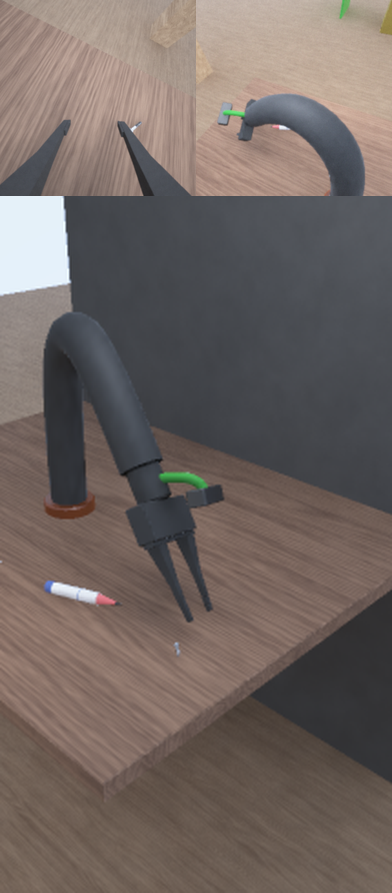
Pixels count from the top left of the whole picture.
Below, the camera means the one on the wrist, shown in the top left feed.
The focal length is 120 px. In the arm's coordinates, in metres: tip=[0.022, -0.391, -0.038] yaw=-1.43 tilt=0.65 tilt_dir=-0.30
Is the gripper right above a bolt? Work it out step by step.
Bolt: at (136, 126)
Going straight down, the gripper lands at: (90, 123)
Gap right in the picture ≈ 0.066 m
Gap up in the picture ≈ 0.000 m
Picture right, in the arm's axes = (cos(yaw), sin(yaw)) = (cos(-1.43), sin(-1.43)) = (0.140, -0.990)
Picture up, in the arm's axes = (-sin(yaw), cos(yaw)) = (0.990, 0.140)
Move = gap right × picture right + gap up × picture up = 0.066 × (0.140, -0.990) + 0.000 × (0.990, 0.140) = (0.009, -0.065) m
Goal = tip + move = (0.022, -0.391) + (0.009, -0.065) = (0.031, -0.456) m
Length of the move = √(0.009² + (-0.065)²) = 0.066 m
Lined up (within 0.02 m)? 0.066 ≥ 0.02, so no
